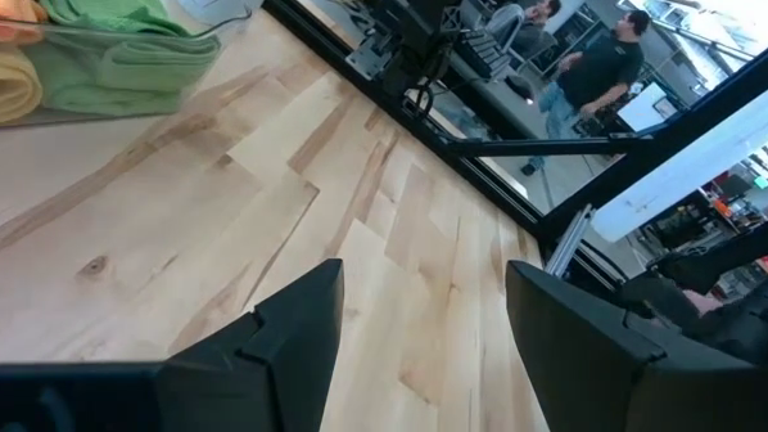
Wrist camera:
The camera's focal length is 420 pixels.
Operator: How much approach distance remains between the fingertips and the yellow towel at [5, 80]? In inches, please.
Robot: 5.9 inches.
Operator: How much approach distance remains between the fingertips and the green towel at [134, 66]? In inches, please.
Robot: 7.5 inches.
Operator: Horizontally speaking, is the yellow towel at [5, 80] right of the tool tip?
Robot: No.
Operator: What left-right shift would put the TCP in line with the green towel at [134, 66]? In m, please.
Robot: Left by 0.179 meters.
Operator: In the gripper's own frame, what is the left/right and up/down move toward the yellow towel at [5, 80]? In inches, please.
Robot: Left by 9.1 inches, then up by 1.6 inches.
